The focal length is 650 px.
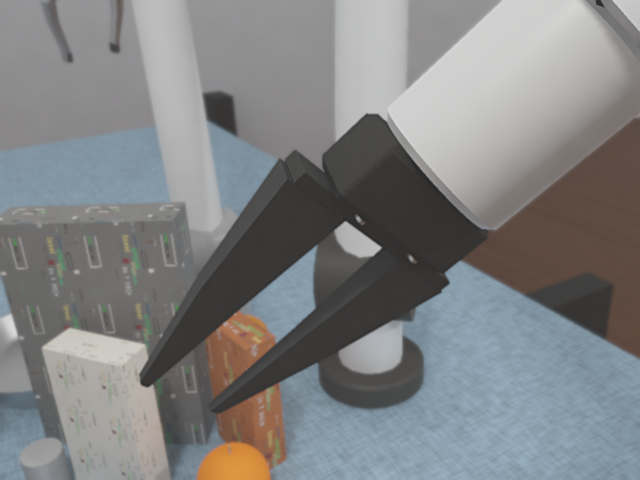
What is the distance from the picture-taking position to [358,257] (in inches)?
29.78

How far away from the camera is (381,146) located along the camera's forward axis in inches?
8.78

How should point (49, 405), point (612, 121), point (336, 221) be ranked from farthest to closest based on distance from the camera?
point (49, 405) > point (336, 221) > point (612, 121)

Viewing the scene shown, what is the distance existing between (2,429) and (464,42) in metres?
0.788

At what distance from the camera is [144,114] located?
3642 mm

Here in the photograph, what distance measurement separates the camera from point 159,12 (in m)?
0.837

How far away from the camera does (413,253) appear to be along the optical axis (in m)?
0.257

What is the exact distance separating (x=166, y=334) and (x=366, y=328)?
0.087 m

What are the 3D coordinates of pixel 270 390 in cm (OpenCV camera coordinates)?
(-5.2, 15.8, 68.1)

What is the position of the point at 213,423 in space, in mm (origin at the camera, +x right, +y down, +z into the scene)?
(-130, 223, 791)

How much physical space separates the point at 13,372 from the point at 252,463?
0.452m

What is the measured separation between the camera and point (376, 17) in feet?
2.267

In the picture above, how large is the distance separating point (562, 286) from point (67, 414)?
5.038 feet

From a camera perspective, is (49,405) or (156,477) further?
(49,405)

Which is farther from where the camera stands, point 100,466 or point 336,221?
point 100,466

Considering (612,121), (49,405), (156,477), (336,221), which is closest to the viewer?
(612,121)

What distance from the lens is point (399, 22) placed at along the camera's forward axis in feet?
2.311

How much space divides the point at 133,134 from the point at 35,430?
149.1 centimetres

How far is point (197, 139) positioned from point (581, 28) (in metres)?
0.746

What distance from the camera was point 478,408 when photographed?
0.794 m

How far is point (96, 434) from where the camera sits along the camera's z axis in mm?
659

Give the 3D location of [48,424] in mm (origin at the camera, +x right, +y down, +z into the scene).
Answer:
(-318, 216, 761)
